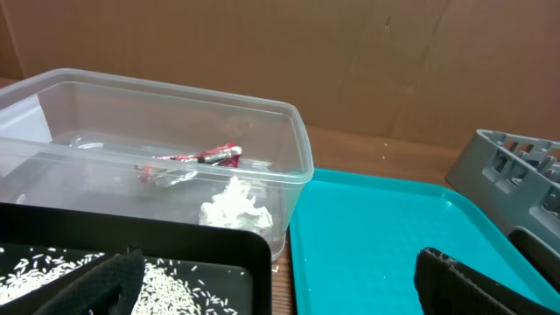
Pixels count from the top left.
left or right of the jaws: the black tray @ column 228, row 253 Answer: Easy: left.
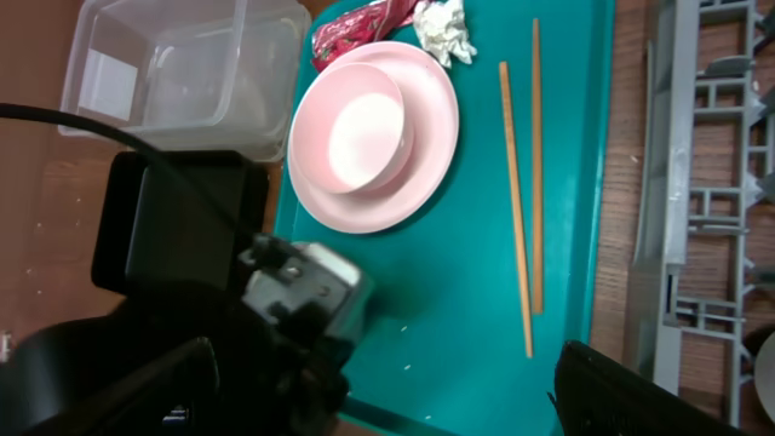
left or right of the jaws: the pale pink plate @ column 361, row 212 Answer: Easy: left.
